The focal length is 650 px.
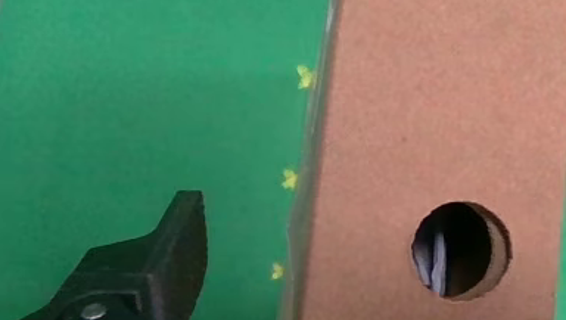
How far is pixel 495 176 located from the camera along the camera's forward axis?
13.9 centimetres

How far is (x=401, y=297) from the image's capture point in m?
0.14

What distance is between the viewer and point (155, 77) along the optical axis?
1.249 feet

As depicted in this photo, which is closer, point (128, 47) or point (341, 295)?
point (341, 295)

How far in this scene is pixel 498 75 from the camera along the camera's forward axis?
0.14m

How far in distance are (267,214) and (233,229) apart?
0.82 inches

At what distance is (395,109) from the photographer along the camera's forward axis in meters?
0.14

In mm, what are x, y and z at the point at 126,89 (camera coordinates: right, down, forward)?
(-88, -40, 382)

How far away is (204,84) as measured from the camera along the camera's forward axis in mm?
378

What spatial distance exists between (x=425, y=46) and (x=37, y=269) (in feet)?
0.98

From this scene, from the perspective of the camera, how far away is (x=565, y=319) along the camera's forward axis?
1.151 feet

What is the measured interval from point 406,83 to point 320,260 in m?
0.04

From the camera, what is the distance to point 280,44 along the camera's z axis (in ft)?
1.23

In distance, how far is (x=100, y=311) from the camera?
0.350 ft

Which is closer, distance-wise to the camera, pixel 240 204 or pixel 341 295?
pixel 341 295

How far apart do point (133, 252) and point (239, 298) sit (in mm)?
245

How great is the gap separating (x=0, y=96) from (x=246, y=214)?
15.6 centimetres

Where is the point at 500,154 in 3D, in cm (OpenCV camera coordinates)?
(4.9, -0.1, 14.0)

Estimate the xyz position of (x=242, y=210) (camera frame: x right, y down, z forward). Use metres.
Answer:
(-0.022, 0.028, 0.368)

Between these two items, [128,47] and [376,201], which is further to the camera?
[128,47]
